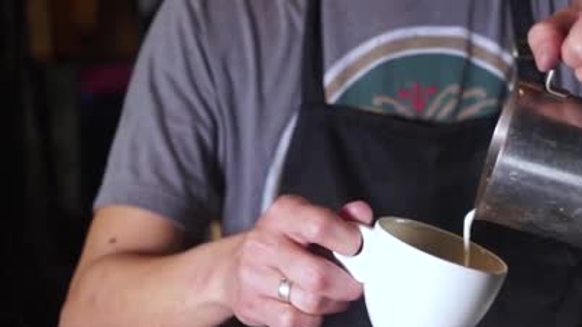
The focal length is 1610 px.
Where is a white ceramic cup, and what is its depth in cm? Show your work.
Position in the image: (423, 284)
Edges: (335, 255), (485, 311)
Apparent size = √((485 - 335)² + (311 - 255)²) = 160 px
True size ≈ 8.7 cm
Distance = focal length · true size / apparent size = 1610 · 8.7 / 160 = 87.5 cm
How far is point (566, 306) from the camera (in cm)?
104.1
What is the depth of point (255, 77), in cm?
104.7
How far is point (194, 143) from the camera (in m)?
1.045
